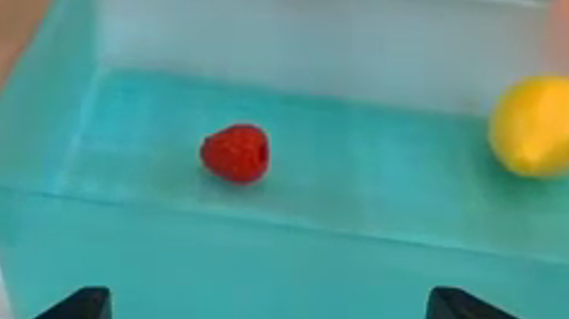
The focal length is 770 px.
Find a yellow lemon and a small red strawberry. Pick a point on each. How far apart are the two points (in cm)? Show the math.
Yellow lemon: at (541, 124), depth ≈ 31.4 cm
Small red strawberry: at (234, 151), depth ≈ 30.5 cm
Difference in the image plane ≈ 12.7 cm
Depth difference = 31.4 - 30.5 = 0.9 cm
Straight-line distance = √(difference in the image plane² + depth difference²) = √(12.7² + 0.9²) = 12.7 cm
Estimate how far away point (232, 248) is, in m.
0.203
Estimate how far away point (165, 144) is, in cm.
33.3
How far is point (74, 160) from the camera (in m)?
0.316
